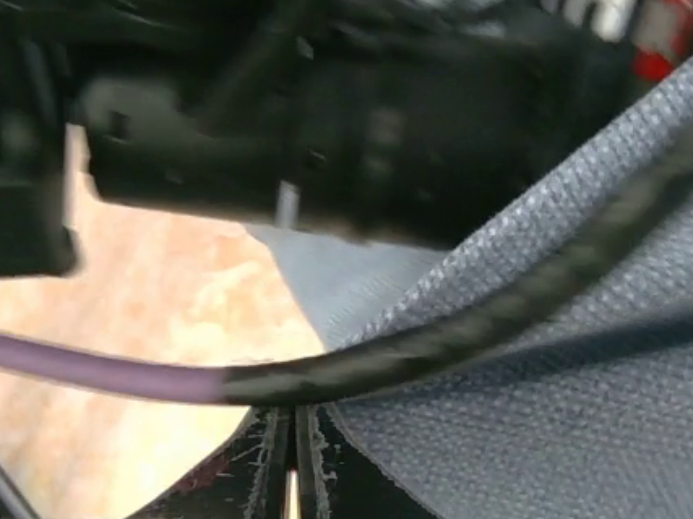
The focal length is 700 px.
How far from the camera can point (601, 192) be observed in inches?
4.40

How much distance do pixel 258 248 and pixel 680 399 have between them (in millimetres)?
373

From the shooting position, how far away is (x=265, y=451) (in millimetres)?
99

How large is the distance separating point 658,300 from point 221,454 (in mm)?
78

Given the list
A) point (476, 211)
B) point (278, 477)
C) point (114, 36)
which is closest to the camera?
point (278, 477)

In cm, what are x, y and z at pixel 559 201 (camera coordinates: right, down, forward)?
(3.3, -0.9, 11.3)

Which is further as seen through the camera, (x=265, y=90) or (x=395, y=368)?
(x=265, y=90)

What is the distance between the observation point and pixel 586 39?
0.155 meters

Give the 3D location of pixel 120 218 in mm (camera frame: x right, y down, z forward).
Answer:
(-193, -35, 593)

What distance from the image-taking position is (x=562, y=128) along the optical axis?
156mm

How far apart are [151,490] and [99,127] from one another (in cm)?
35.5

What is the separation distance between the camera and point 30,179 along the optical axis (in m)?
0.145

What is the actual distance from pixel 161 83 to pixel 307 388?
0.081 m

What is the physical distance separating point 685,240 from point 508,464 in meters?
0.053

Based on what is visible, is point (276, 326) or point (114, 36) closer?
point (114, 36)

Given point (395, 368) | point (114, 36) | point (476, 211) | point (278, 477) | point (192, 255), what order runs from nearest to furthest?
point (278, 477) < point (395, 368) < point (114, 36) < point (476, 211) < point (192, 255)

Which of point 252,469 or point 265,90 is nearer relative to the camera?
point 252,469

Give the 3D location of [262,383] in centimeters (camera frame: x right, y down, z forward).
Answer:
(-1.4, 2.0, 11.2)

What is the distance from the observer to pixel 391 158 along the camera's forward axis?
0.160 meters

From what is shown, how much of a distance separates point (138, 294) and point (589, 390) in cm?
45.6

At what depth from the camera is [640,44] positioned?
5.96 inches

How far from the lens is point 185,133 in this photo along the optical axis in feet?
0.521

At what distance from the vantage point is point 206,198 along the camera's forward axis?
0.169 meters
